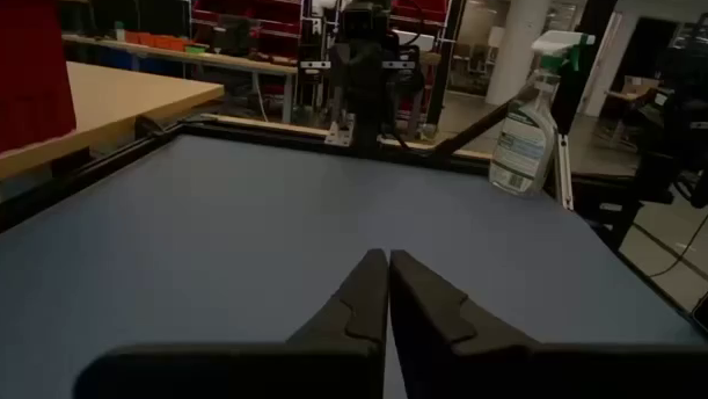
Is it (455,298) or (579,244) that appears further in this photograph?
(579,244)

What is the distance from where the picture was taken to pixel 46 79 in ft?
1.692

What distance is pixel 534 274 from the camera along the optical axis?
17.29 inches

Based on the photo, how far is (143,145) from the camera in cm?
62.5

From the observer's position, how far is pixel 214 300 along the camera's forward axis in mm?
331

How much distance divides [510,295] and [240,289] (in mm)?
276

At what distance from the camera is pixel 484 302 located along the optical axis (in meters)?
0.377

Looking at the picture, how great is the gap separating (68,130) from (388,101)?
1.703ft

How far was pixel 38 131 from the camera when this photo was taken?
20.28 inches

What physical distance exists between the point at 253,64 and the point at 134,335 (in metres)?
2.756

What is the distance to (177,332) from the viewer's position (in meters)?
0.293

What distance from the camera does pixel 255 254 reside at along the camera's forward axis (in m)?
0.404

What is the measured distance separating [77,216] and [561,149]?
73.8 cm

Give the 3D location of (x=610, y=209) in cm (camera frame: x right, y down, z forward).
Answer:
(53.4, 2.1, 76.5)

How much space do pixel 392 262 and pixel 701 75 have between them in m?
0.809

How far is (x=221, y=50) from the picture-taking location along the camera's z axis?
3058 millimetres

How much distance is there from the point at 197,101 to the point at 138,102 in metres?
0.170

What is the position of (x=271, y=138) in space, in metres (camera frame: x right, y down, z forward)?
(-0.163, -0.121, 0.750)

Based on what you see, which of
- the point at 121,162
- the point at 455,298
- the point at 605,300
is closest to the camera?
the point at 455,298

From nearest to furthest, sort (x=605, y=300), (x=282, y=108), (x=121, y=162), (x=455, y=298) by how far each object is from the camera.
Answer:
(x=455, y=298) < (x=605, y=300) < (x=121, y=162) < (x=282, y=108)

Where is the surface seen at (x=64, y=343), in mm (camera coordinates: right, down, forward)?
(-209, 104, 271)

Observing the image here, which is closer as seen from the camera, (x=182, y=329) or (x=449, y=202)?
(x=182, y=329)
